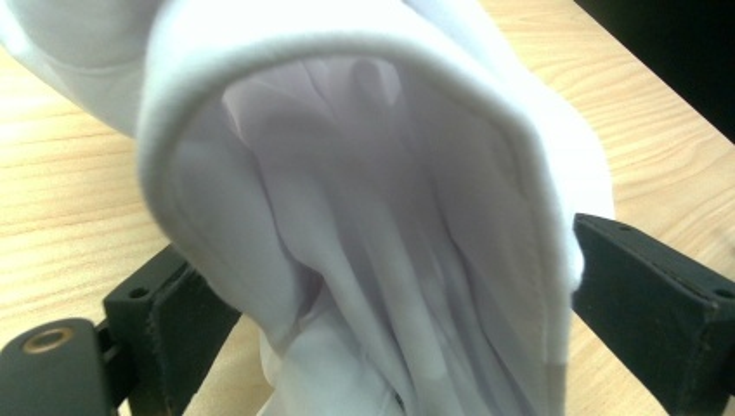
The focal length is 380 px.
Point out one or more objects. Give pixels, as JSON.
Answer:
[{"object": "white cloth", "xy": [364, 215]}]

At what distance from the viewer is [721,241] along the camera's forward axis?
0.231 meters

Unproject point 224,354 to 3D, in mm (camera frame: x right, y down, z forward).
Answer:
(-46, 47, 121)

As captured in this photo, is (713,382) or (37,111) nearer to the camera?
(713,382)

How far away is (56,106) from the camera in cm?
15.3

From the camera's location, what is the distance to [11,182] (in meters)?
0.132

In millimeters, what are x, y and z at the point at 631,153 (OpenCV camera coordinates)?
(181, -38, 256)

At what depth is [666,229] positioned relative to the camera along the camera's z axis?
221 millimetres

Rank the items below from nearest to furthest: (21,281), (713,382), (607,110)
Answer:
(713,382) < (21,281) < (607,110)

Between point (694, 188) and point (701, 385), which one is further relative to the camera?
point (694, 188)

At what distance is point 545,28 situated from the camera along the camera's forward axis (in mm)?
331

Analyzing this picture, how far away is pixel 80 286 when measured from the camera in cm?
12.0

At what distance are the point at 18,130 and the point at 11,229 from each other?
0.147 feet

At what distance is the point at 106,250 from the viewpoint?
0.129 metres

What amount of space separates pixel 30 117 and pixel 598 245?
0.657ft

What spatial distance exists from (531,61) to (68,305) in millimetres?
315

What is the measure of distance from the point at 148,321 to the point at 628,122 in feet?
1.074

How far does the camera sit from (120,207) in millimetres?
138
